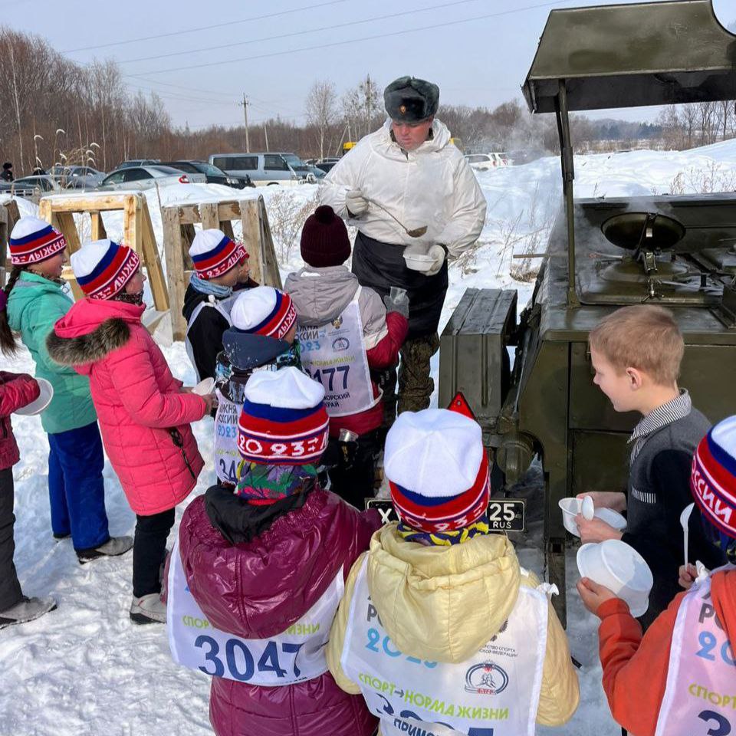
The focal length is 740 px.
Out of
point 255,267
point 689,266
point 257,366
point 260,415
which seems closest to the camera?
point 260,415

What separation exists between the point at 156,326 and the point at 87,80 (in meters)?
42.7

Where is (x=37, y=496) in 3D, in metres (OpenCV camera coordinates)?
(-2.01, 0.78, 4.51)

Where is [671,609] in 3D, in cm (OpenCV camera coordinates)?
(61, 49, 150)

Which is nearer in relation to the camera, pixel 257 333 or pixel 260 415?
pixel 260 415

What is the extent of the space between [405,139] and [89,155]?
567cm

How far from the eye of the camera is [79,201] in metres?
7.13

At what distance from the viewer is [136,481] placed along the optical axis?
314cm

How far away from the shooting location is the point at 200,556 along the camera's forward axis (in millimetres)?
1815

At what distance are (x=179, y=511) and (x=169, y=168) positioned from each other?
58.7 feet

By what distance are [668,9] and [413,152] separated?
154 centimetres

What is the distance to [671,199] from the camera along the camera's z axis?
4680mm

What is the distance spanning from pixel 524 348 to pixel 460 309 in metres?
0.39

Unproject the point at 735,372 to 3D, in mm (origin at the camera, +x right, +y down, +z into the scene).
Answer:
(1266, 15, 2555)

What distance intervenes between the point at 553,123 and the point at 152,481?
330 cm

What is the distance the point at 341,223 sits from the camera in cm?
334

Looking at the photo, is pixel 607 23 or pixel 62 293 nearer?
pixel 607 23

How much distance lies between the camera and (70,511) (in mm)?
3744

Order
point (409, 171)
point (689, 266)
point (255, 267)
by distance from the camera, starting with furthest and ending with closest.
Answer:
point (255, 267), point (409, 171), point (689, 266)

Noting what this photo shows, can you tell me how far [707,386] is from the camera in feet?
8.51

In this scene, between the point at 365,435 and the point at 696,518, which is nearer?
the point at 696,518

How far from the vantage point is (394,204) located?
4.14 metres

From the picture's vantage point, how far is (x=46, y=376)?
365cm
